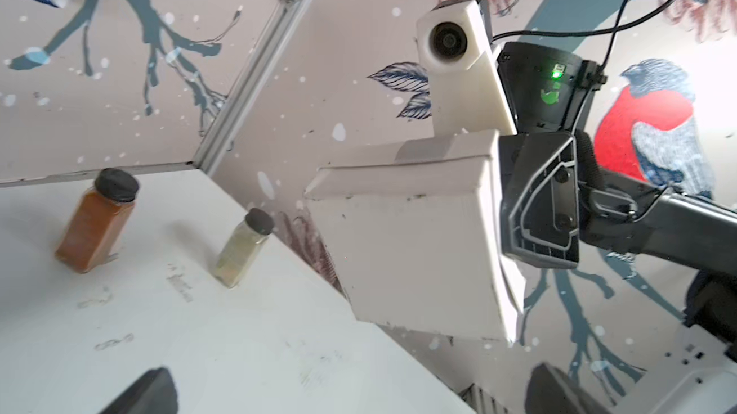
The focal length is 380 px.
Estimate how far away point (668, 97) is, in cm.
64.6
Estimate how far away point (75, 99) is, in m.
0.525
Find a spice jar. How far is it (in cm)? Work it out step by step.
Position in the image: (106, 206)
Endpoints: (74, 268), (123, 170)
Size in the image = sqrt((123 - 74)^2 + (268 - 170)^2) = 110 px
Physical size: about 11.4 cm
Distance = focal length * physical size / size in the image = 380 * 11.4 / 110 = 39.4 cm
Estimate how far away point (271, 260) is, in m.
0.691
